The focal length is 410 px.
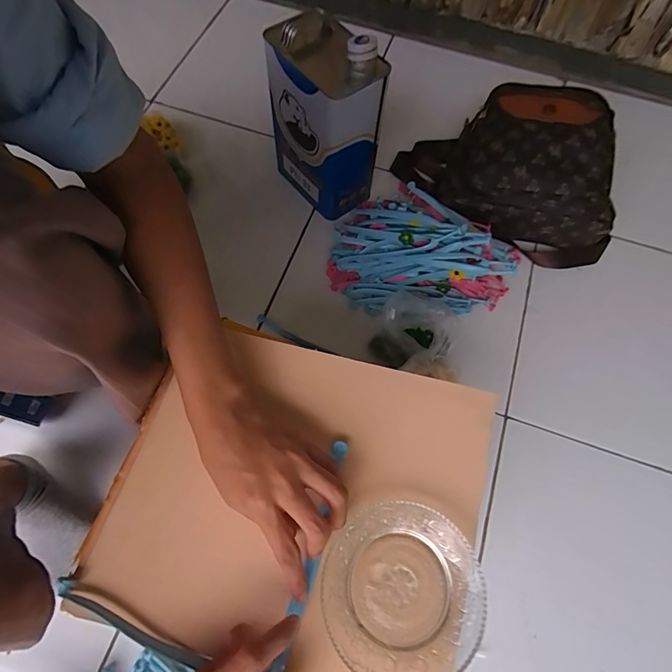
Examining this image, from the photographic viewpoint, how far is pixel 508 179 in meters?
0.616

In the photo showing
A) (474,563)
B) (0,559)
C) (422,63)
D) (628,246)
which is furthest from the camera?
(422,63)

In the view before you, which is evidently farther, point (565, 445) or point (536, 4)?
point (536, 4)

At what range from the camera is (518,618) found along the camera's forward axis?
52.0 cm

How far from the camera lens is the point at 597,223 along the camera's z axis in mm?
609

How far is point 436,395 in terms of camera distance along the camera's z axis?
1.194 ft

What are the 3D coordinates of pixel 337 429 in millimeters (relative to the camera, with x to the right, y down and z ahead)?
(1, 80, 353)

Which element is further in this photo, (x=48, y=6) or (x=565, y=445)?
(x=565, y=445)

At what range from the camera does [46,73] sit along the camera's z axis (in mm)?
224

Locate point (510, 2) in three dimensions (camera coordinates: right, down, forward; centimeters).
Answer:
(34.1, -65.1, 80.5)

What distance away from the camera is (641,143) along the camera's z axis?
0.874m

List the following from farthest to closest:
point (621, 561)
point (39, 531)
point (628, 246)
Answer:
point (628, 246) > point (621, 561) > point (39, 531)

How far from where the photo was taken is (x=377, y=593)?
0.304m

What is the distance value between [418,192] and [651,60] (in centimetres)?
60.0

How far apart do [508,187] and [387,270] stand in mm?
218

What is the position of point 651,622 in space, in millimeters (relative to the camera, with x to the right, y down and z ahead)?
(399, 362, 521)

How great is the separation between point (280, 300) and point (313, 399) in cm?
54.8

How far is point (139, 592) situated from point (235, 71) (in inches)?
44.99

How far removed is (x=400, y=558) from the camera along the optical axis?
31.3cm

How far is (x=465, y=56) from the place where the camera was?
0.901 meters

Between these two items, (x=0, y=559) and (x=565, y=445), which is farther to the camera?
(x=565, y=445)

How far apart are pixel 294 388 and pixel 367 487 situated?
10.4cm

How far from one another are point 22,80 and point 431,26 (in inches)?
36.34
